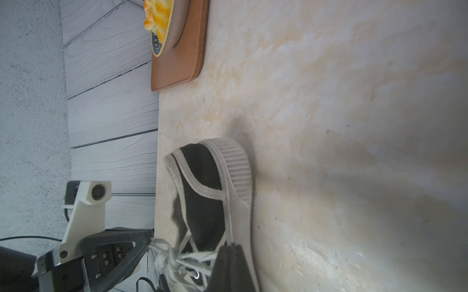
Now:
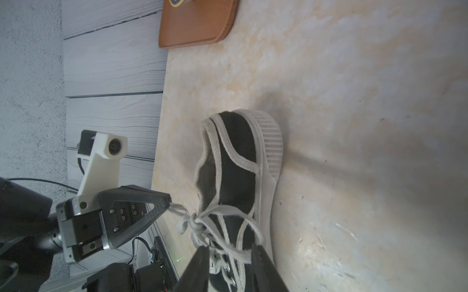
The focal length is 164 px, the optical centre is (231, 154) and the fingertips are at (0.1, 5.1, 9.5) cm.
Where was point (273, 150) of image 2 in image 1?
[239, 174]
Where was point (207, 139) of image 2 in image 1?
[170, 173]
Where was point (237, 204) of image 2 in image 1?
[209, 233]
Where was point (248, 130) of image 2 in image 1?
[211, 159]
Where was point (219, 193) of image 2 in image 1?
[187, 224]
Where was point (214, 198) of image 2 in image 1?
[188, 229]
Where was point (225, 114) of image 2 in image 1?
[187, 147]
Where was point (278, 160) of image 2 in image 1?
[246, 184]
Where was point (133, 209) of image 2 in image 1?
[118, 251]
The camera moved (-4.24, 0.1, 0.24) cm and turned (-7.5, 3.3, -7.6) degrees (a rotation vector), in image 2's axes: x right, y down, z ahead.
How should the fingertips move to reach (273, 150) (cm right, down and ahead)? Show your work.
Same point in image 1: (239, 174)
Lens distortion: small
With the camera's turn undone = (239, 174) rotated by (7.5, -3.3, 7.6) degrees = (228, 153)
Disparity in x = 228 − 273 = -45 px
Pixels from centre = 228 − 231 = -3 px
Depth = (focal length × move right − pixels from centre × move ahead) / disparity = (164 × (-4.24) − (-3) × 0.24) / (-45) = (-695.36 − (-0.72)) / (-45) = -694.64 / (-45) = 15.4 cm
Right of the camera = (x − centre x) × depth / focal length = (273 − 231) × 15.4 / 164 = 3.9 cm
Down from the camera = (y − centre y) × depth / focal length = (150 − 154) × 15.4 / 164 = -0.4 cm
From the fingertips = (right, down, depth) − fingertips = (3.9, -0.4, 15.4) − (0.1, 5.1, 9.5) = (3.8, -5.5, 5.9) cm
Would closing now pinch that exact spot? no
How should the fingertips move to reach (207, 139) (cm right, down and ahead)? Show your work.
Same point in image 1: (170, 173)
Lens distortion: small
With the camera's turn undone = (170, 173) rotated by (7.5, -3.3, 7.6) degrees = (159, 143)
Disparity in x = 159 − 207 = -48 px
Pixels from centre = 159 − 231 = -72 px
Depth = (focal length × move right − pixels from centre × move ahead) / disparity = (164 × (-4.24) − (-72) × 0.24) / (-48) = (-695.36 − (-17.28)) / (-48) = -678.08 / (-48) = 14.1 cm
Right of the camera = (x − centre x) × depth / focal length = (207 − 231) × 14.1 / 164 = -2.1 cm
Down from the camera = (y − centre y) × depth / focal length = (139 − 154) × 14.1 / 164 = -1.3 cm
From the fingertips = (right, down, depth) − fingertips = (-2.1, -1.3, 14.1) − (0.1, 5.1, 9.5) = (-2.2, -6.4, 4.6) cm
Would closing now pinch that exact spot? no
